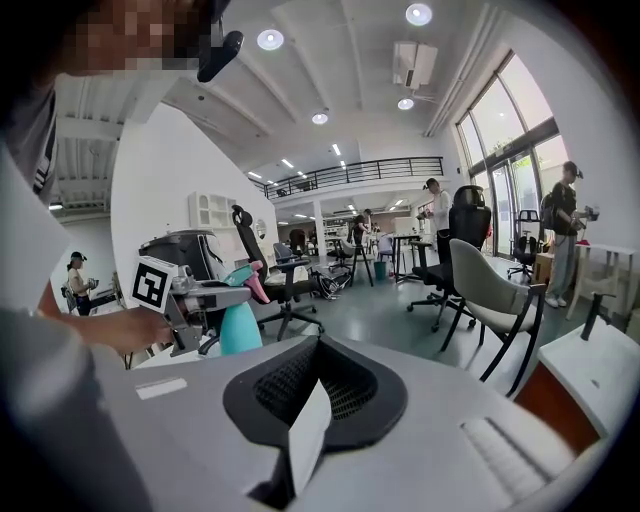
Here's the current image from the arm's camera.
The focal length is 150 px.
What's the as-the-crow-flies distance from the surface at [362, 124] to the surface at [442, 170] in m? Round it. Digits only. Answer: 3.5
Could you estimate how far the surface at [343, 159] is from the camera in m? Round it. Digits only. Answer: 7.1
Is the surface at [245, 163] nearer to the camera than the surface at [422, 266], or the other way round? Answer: surface at [422, 266]
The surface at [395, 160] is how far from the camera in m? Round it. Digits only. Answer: 4.6
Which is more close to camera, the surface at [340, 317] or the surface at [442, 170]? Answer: surface at [340, 317]
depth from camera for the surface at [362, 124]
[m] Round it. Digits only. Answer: 4.7
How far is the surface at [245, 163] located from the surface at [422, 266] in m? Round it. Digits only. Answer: 8.0
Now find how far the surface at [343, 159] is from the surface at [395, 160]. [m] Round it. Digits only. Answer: 3.3
